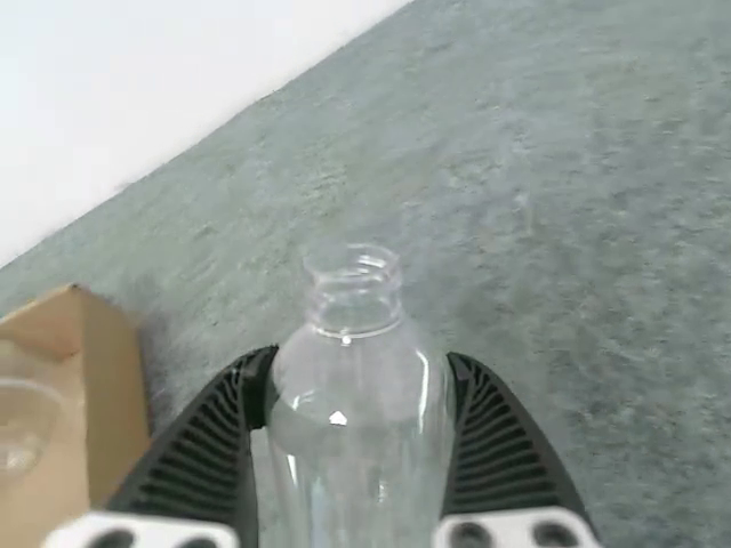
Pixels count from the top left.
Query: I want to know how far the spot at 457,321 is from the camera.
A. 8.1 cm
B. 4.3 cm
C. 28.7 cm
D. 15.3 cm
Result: C
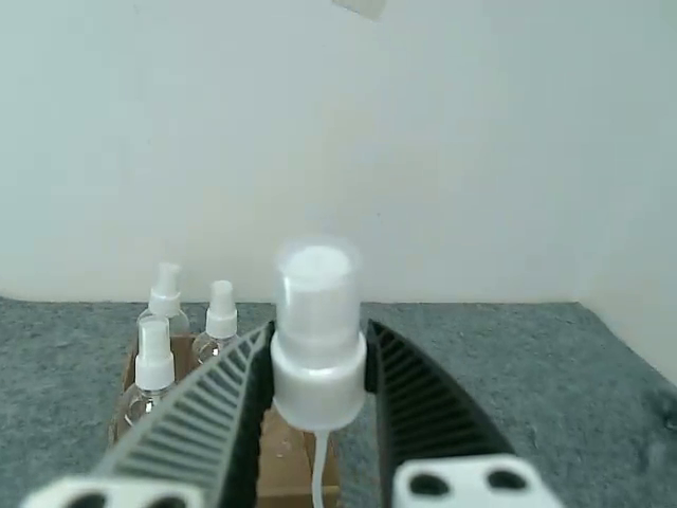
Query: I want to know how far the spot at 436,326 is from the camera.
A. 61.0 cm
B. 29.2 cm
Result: A
